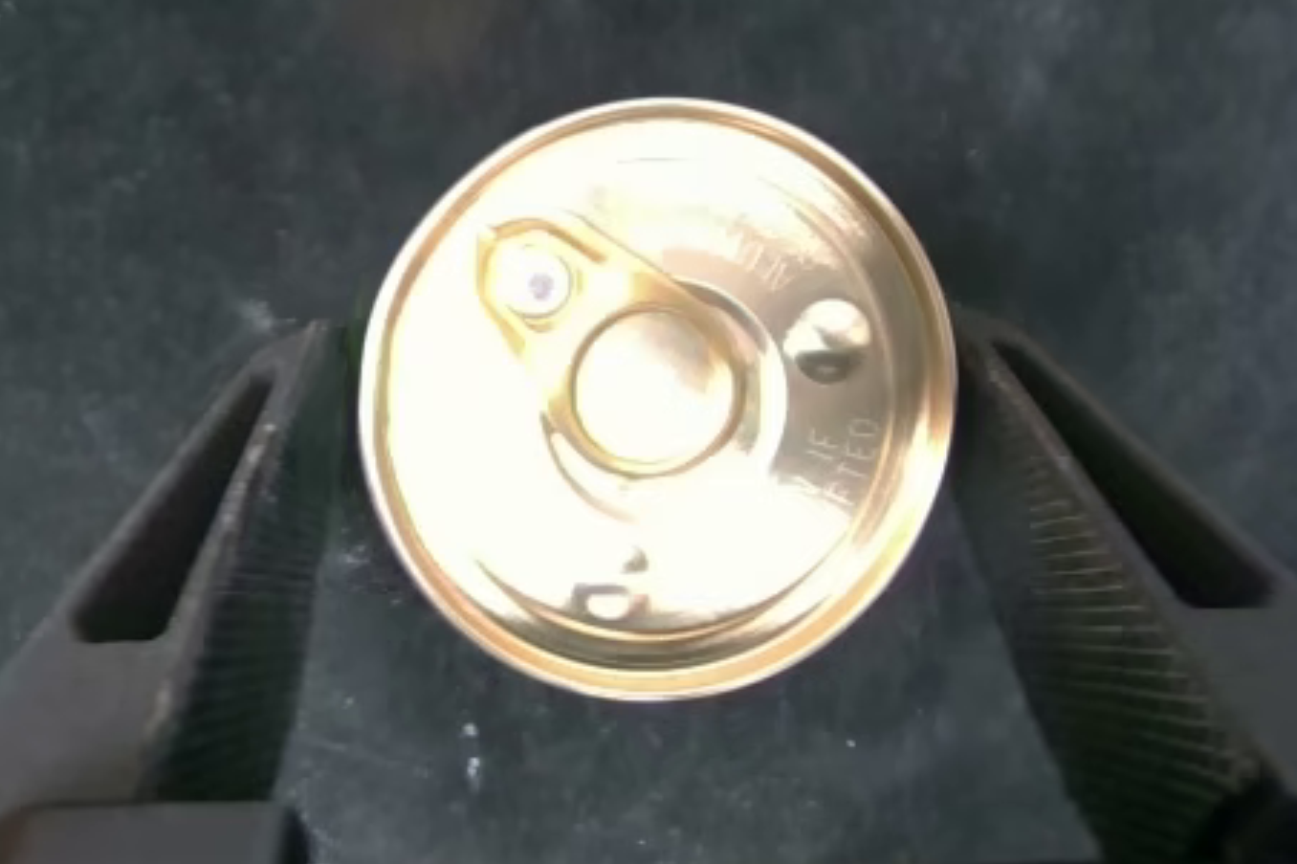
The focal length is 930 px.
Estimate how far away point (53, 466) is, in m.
0.127
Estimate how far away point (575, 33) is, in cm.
13.1
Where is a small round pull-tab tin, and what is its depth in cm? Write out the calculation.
Pixel: (658, 363)
Endpoints: (360, 400), (951, 400)
Span in the image = 951 - 360 = 591 px
True span ~ 6.2 cm
Depth = focal length * true span / span in the image = 930 * 6.2 / 591 = 9.8 cm
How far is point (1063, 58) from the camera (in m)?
0.141
